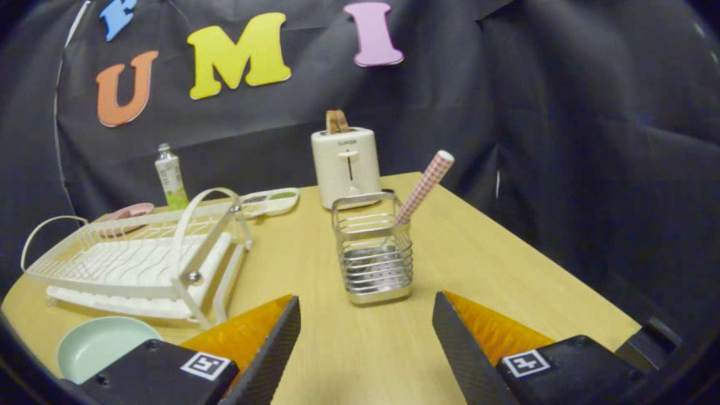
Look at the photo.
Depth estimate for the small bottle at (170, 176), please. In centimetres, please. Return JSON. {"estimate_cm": 52.5}
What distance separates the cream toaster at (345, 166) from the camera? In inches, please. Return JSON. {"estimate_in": 19.5}
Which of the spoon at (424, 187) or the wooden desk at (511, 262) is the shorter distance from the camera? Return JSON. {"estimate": "spoon"}
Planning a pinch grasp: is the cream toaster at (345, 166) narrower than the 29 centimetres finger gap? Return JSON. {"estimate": true}
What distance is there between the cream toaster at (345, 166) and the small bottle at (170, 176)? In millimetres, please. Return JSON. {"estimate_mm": 442}
